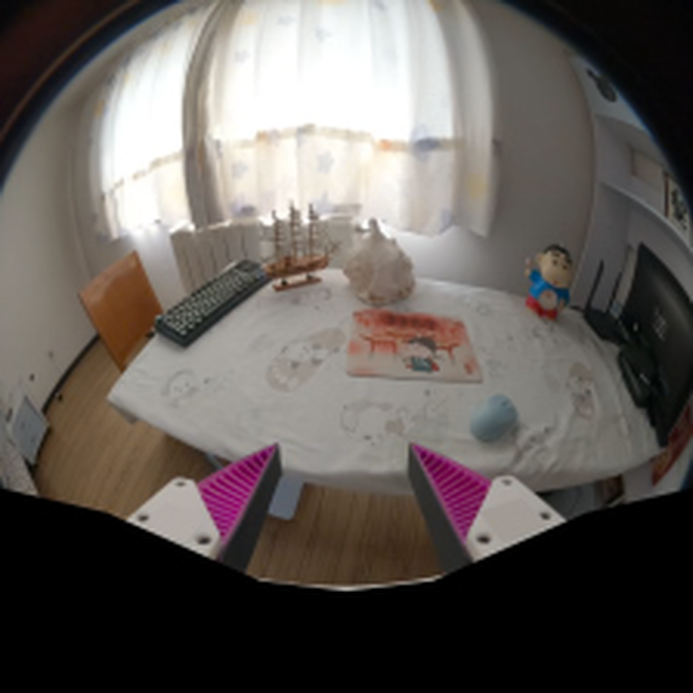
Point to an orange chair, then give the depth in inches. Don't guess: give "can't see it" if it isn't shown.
<125, 310>, 31 inches
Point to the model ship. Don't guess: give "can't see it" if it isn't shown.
<295, 249>
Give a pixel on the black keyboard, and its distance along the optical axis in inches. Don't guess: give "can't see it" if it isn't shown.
<211, 301>, 23 inches
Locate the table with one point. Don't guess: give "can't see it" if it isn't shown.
<279, 397>
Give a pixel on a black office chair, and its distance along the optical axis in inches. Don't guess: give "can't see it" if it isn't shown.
can't see it
